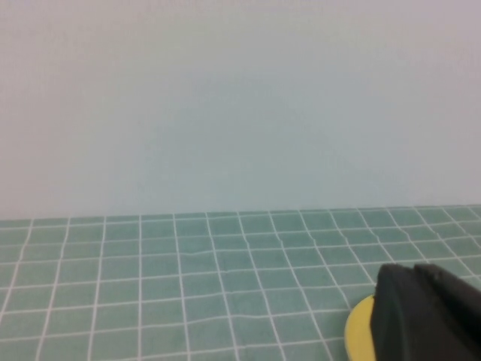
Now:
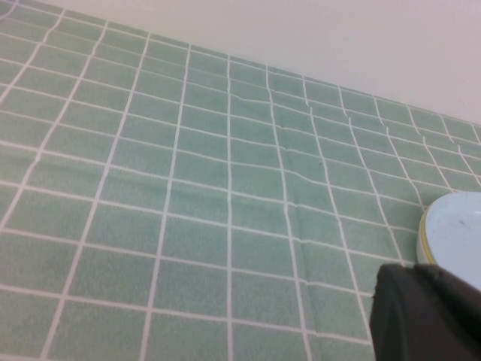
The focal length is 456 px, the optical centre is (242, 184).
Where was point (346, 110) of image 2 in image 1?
[278, 233]
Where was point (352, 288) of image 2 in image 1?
out of view
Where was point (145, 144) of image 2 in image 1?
[115, 330]
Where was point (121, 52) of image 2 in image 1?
[84, 245]
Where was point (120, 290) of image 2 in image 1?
out of view
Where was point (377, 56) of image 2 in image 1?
[291, 182]
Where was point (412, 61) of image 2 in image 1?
[320, 178]
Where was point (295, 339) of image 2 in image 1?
out of view
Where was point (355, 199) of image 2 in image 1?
[293, 323]
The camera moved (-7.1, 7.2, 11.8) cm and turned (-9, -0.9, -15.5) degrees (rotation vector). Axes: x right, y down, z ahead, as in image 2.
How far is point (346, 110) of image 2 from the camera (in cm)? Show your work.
Match in image 1: (278, 233)
Lens distortion: small
With the camera's turn undone = (278, 233) rotated by (9, 0.9, 15.5) degrees = (280, 171)
Parallax in x = 280 - 346 = -66 px
Pixels from centre = 280 - 242 = 38 px
Depth = (focal length * move right - pixels from centre * move ahead) / parallax = (456 * (-7.1) - 38 * 11.8) / (-66) = (-3237.6 - 448.4) / (-66) = -3686 / (-66) = 55.8 cm
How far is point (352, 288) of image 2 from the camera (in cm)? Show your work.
Match in image 1: out of view, so can't triangulate
Depth by eye ~ 33.3 cm
